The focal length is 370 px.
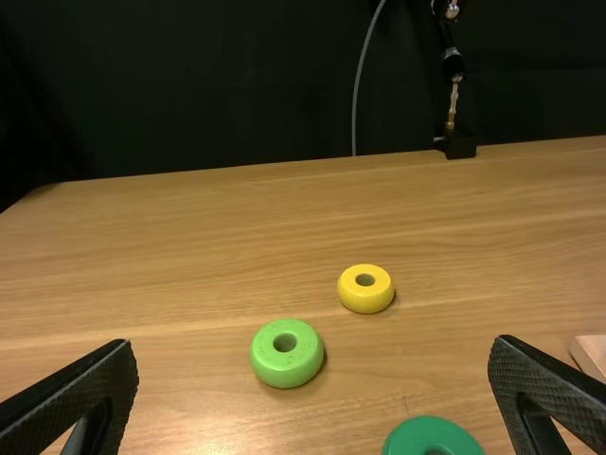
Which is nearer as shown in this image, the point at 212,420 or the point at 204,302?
the point at 212,420

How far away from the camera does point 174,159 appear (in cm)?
70.3

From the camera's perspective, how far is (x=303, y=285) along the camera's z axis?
34.5 centimetres

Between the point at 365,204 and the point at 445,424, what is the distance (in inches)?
11.80

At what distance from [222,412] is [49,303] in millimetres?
219

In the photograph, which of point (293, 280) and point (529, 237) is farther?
point (529, 237)

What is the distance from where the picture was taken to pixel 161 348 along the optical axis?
291 millimetres

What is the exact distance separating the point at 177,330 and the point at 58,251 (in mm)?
220

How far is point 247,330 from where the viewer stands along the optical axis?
302mm

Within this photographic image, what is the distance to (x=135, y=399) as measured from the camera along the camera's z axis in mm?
253

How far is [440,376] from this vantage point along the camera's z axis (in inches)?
9.99

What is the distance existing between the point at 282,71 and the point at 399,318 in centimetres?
49.0

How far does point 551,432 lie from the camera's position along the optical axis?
63mm

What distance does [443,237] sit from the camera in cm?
39.8

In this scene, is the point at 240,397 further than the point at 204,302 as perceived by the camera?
No

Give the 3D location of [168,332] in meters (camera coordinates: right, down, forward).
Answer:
(-0.114, 0.088, 0.305)

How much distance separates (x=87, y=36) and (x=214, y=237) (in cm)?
42.7

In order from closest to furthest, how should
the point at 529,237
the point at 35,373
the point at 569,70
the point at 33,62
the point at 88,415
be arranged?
the point at 88,415
the point at 35,373
the point at 529,237
the point at 33,62
the point at 569,70

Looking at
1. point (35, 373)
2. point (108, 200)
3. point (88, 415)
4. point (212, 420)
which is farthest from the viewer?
point (108, 200)

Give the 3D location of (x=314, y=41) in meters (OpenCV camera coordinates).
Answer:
(0.014, -0.307, 0.613)

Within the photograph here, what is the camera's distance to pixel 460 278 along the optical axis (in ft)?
1.115

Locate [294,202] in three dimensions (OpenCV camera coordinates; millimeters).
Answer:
(-16, -31, 489)

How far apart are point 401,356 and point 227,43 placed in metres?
0.556
